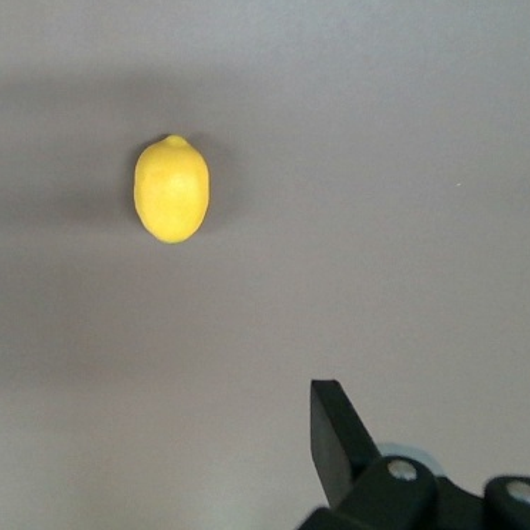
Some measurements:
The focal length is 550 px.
Do you know how wide the lemon is (cm)? No need to be exact. Answer: Approximately 6 cm
What is the maximum extent of the lemon (cm)? No need to be exact. Answer: Approximately 9 cm
